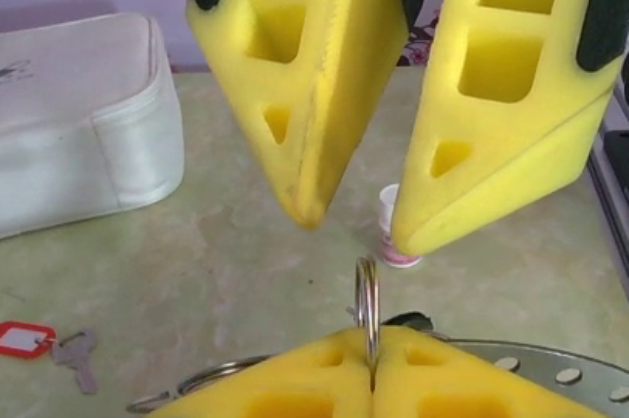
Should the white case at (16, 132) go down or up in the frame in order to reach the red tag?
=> Down.
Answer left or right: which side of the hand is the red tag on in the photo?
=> Left.
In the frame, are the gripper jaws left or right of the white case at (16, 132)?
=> Right.
